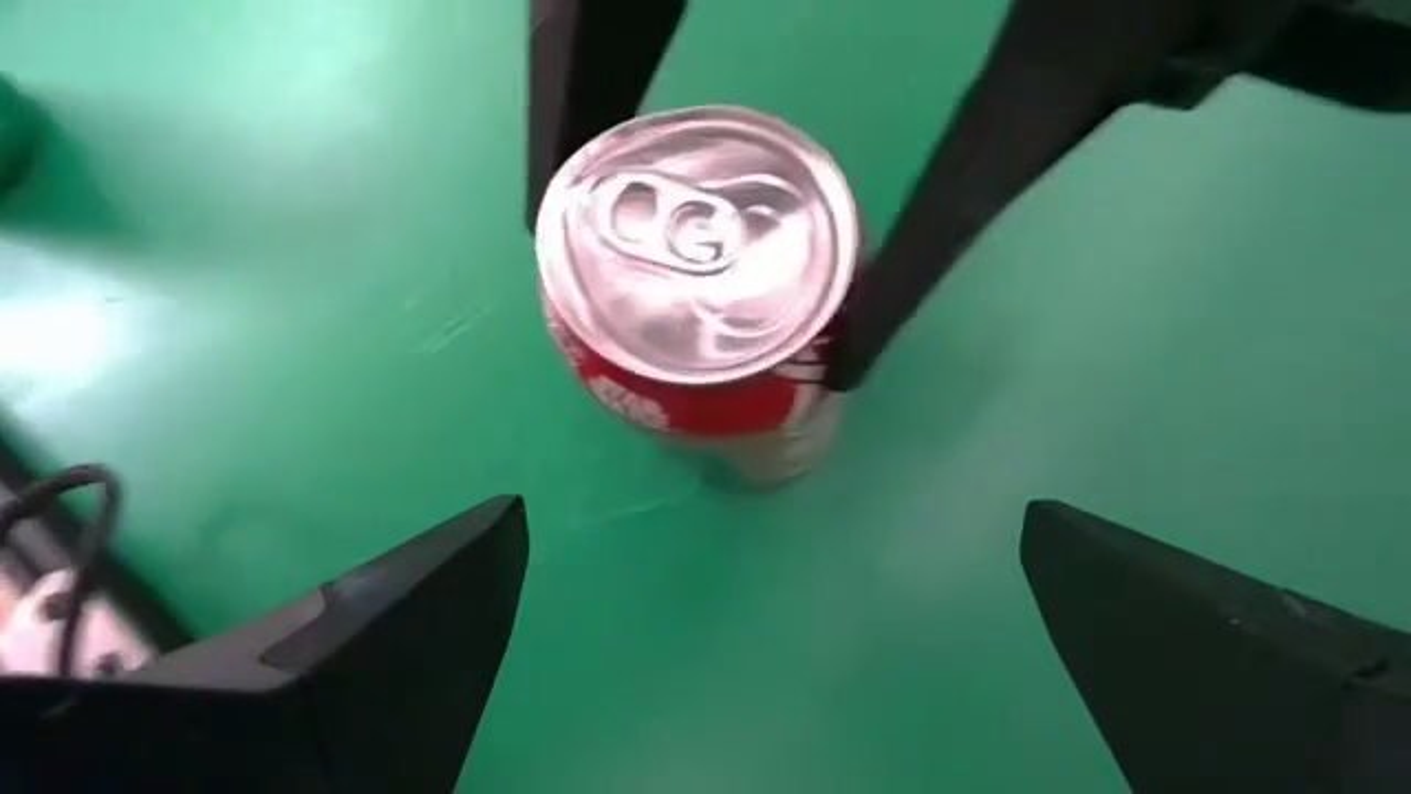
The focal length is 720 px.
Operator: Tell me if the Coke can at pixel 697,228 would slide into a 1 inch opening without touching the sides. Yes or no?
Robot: No.
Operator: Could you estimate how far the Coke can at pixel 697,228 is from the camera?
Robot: 12.3 centimeters.
